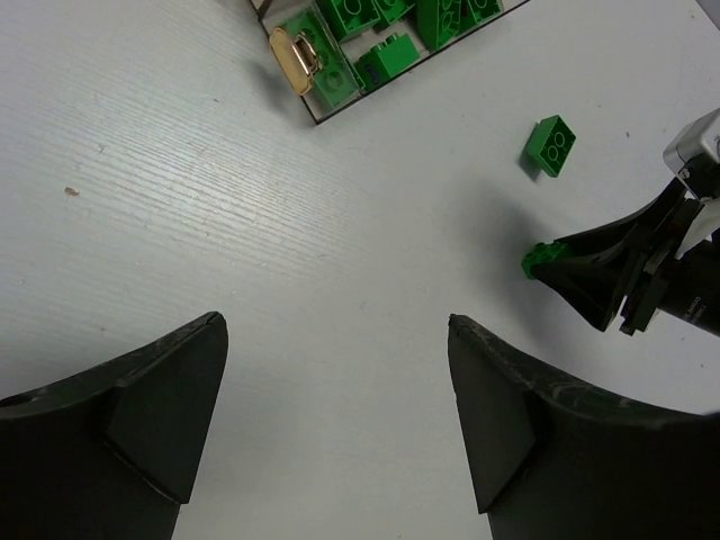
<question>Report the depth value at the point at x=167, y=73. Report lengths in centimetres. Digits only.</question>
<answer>26.6</answer>
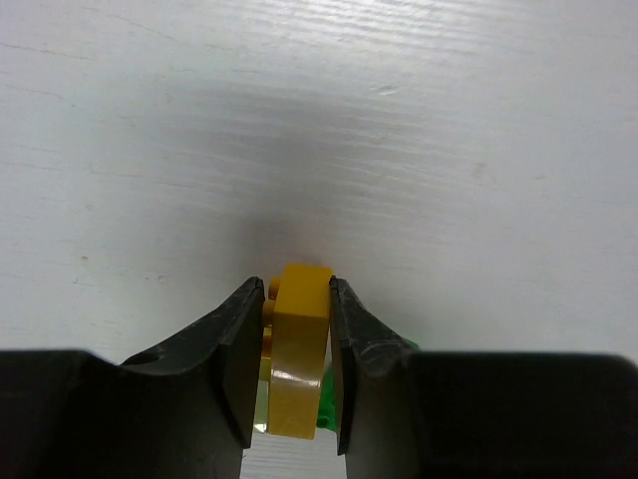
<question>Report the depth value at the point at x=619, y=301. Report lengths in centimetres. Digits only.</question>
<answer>18.2</answer>
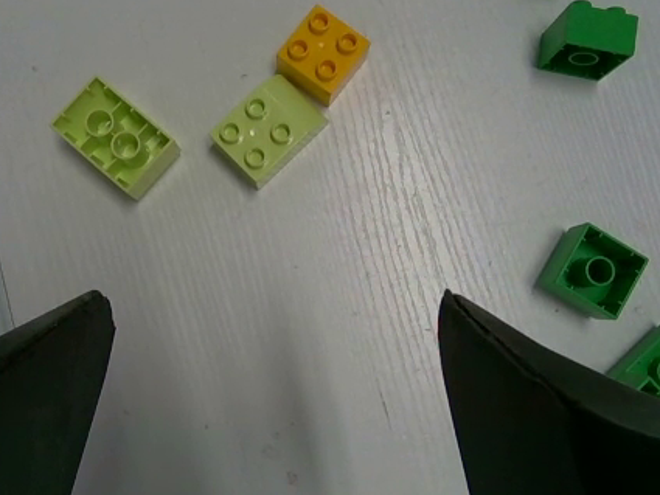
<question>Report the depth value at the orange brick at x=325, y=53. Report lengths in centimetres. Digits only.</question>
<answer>27.9</answer>
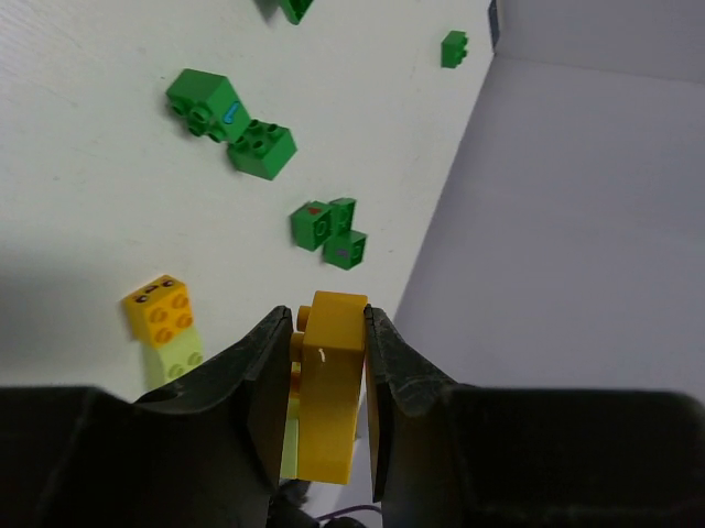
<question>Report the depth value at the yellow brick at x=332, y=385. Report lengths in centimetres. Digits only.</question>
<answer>13.7</answer>
